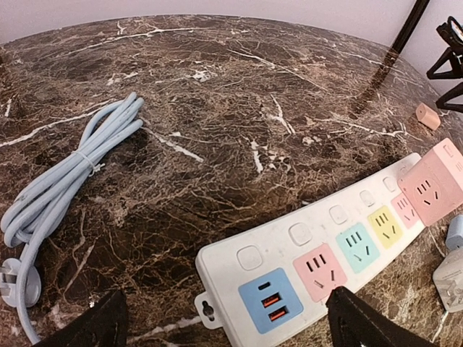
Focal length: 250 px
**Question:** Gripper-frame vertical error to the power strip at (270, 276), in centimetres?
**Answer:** 3.3 cm down

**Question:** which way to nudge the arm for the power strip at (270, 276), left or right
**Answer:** right

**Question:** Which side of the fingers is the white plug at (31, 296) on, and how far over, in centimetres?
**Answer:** 13.9 cm to the left

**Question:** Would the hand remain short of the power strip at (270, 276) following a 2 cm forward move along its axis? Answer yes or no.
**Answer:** yes

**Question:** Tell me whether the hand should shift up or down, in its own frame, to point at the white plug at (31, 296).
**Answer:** down

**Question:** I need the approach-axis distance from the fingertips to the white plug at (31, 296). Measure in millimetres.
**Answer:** 14 mm

